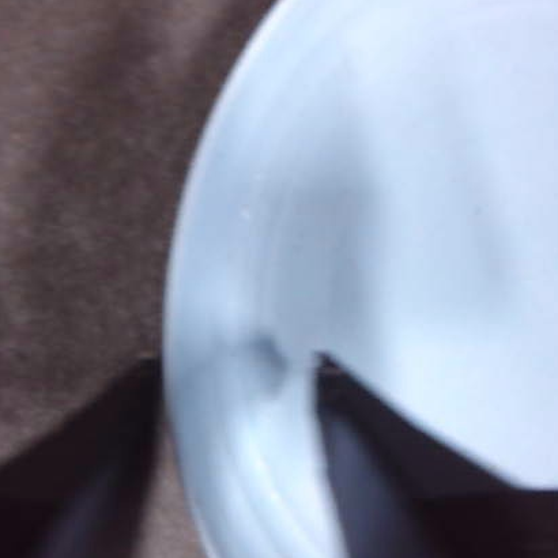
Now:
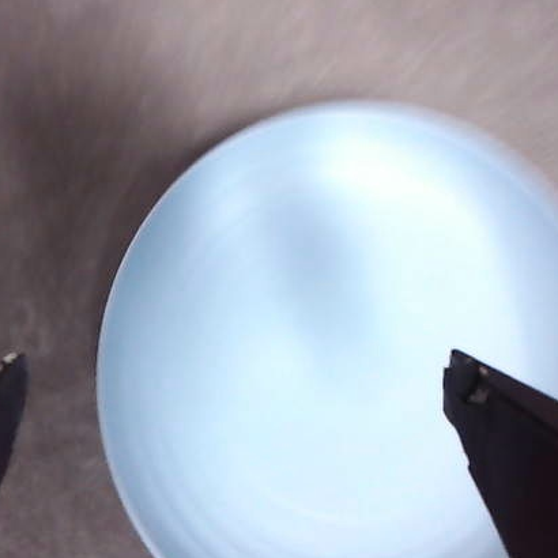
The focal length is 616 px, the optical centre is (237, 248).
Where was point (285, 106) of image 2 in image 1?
out of view
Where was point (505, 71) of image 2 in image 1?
out of view
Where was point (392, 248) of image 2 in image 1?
out of view
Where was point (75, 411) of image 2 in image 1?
out of view
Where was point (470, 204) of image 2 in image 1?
out of view
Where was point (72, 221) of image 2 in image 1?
out of view
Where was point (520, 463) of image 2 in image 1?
on the gripper
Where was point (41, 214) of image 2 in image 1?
out of view
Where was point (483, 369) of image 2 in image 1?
on the gripper
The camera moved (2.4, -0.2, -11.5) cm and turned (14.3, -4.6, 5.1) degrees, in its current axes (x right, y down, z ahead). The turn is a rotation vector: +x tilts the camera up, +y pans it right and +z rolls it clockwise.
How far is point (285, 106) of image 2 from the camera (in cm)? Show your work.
Same point in image 1: out of view, so can't triangulate
Estimated depth ≈ 28.2 cm
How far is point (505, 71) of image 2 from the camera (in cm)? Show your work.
Same point in image 1: out of view, so can't triangulate
Estimated depth ≈ 30.0 cm
